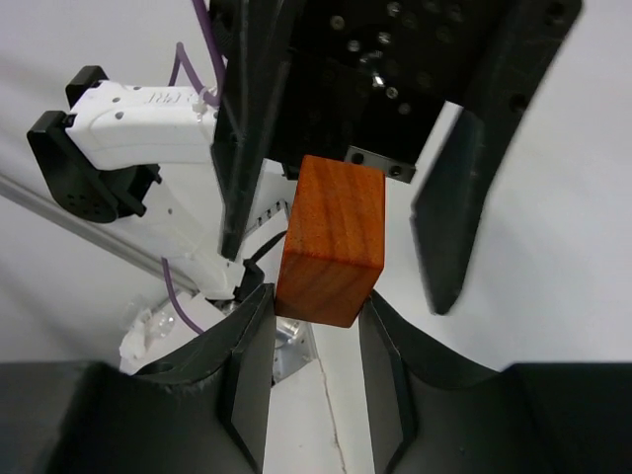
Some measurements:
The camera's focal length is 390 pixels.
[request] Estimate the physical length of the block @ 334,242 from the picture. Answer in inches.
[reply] 2.2in.
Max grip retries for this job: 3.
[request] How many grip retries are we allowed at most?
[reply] We're allowed at most 3 grip retries.
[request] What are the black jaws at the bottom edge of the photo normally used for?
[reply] They're used to grip and hold objects.
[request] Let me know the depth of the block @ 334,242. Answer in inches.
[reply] 4.5in.
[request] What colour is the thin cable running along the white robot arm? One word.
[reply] Purple
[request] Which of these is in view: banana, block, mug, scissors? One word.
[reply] Block
